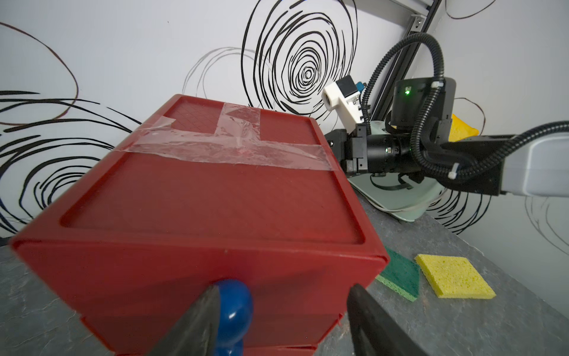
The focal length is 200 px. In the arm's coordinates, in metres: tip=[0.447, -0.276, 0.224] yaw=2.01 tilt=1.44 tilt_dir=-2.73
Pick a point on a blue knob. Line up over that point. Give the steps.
Blue knob: pixel (235, 308)
Spot straight below the gripper: (282, 292)
Gap right in the picture ≈ -0.022 m
Gap up in the picture ≈ -0.002 m
Picture right, in the arm's axes = (cos(yaw), sin(yaw)) = (cos(2.01), sin(2.01)) = (-0.425, 0.905)
Picture up, in the arm's axes = (-sin(yaw), cos(yaw)) = (-0.905, -0.425)
Move = gap right · picture right + gap up · picture up = -0.022 · (-0.425, 0.905) + (-0.002) · (-0.905, -0.425) = (0.011, -0.019) m
Goal = tip + move = (0.447, -0.276) + (0.011, -0.019) = (0.458, -0.295) m
Distance to move = √(0.011² + (-0.019)²) = 0.022 m
Already lined up (within 0.02 m)? 0.022 ≥ 0.02, so no
